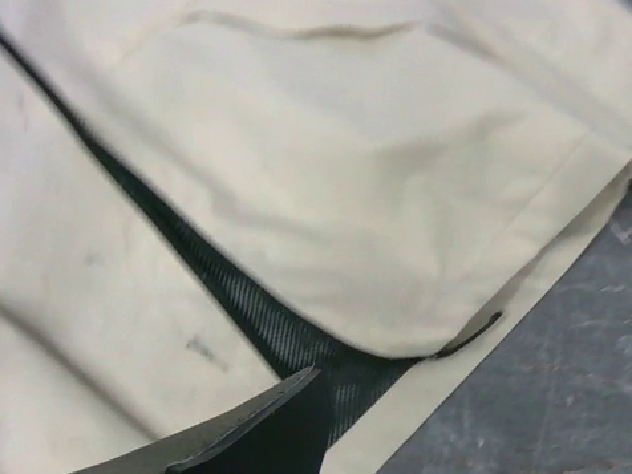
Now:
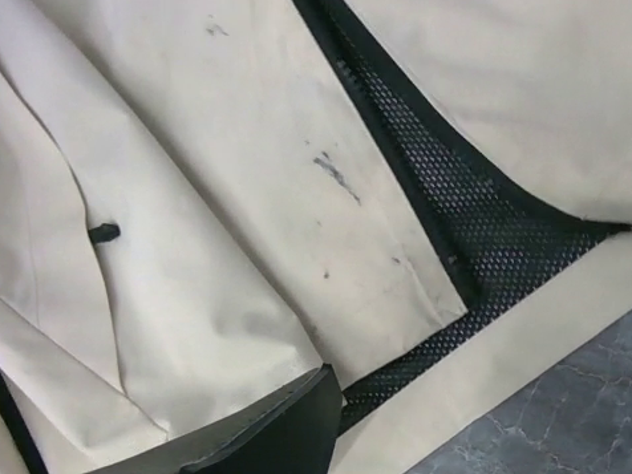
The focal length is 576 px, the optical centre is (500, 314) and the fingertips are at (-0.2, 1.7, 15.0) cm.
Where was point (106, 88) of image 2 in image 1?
out of view
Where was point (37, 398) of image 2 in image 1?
out of view
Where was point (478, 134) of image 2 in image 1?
[312, 312]
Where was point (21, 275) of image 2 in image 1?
out of view
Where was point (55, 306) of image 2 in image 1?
out of view
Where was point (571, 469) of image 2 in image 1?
out of view
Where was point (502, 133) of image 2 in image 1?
[329, 309]
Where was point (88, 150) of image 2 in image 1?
out of view
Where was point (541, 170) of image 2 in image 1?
[359, 330]
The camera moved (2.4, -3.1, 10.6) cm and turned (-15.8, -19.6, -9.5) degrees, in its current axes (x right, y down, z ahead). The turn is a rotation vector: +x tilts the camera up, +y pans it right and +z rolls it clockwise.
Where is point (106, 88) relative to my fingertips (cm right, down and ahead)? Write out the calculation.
Same point in image 1: out of view, so can't triangulate
Depth by eye ~ 23.6 cm
Right of the camera ~ -16.3 cm
Down from the camera ~ -9.4 cm
From the fingertips = (right, down, depth) - fingertips = (-16.3, -9.4, 23.6) - (-0.2, 1.7, 15.0) = (-16.1, -11.1, 8.6) cm
Would closing now pinch that exact spot? no
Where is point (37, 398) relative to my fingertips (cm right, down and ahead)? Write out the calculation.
Same point in image 1: out of view, so can't triangulate
Depth by eye ~ 22.7 cm
Right of the camera ~ -18.5 cm
Down from the camera ~ 3.4 cm
From the fingertips = (right, down, depth) - fingertips = (-18.5, 3.4, 22.7) - (-0.2, 1.7, 15.0) = (-18.3, 1.7, 7.7) cm
Would closing now pinch that exact spot? no
